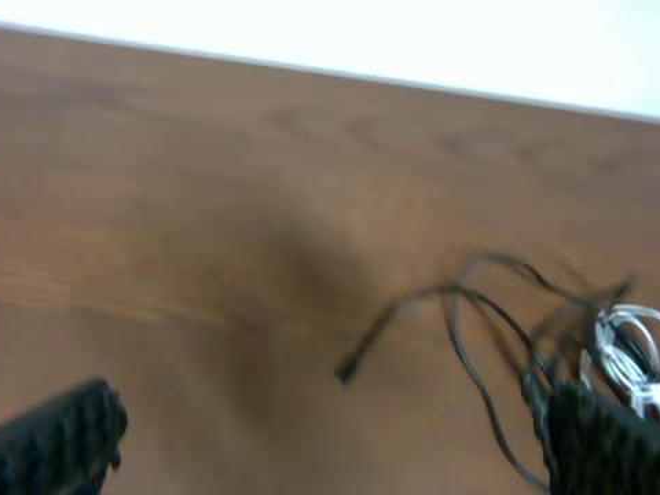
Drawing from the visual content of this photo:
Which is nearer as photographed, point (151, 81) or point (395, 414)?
point (395, 414)

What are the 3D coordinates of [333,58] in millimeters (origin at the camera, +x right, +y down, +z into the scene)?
(4, -232, 547)

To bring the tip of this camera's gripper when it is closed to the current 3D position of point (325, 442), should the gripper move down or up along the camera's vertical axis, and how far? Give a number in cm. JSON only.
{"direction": "down", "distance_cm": 11.1}

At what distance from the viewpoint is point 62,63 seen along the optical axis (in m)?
0.51

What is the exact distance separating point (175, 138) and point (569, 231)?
0.43 metres

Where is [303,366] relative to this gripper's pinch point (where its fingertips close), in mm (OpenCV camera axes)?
(-22, 61, 263)

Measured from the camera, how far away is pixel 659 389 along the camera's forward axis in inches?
14.31

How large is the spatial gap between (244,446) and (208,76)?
0.41 m

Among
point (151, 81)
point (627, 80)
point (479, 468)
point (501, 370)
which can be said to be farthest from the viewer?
point (627, 80)

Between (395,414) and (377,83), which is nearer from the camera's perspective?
(395,414)

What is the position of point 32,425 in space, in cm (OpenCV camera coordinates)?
(-4.6, 2.8, 7.0)

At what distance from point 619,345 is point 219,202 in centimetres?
39.0

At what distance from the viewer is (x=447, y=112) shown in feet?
1.81

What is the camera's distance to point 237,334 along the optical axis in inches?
14.38

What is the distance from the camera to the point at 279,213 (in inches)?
17.15

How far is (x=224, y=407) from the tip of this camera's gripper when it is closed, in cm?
26.6

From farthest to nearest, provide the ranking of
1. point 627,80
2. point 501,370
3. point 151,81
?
point 627,80
point 151,81
point 501,370

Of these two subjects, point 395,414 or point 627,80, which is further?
point 627,80

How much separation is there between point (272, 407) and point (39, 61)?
1.542ft

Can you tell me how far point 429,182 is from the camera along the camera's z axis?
1.587 feet

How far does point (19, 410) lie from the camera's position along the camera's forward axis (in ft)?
1.04

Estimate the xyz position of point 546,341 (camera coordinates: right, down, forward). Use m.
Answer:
(0.196, 0.085, 0.398)

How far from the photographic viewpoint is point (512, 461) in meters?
0.34

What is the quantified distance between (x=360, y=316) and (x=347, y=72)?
0.33m

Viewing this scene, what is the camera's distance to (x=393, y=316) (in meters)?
0.39

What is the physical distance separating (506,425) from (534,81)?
1.409ft

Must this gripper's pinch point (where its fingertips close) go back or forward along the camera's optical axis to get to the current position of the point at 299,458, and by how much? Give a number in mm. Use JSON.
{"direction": "forward", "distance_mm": 227}
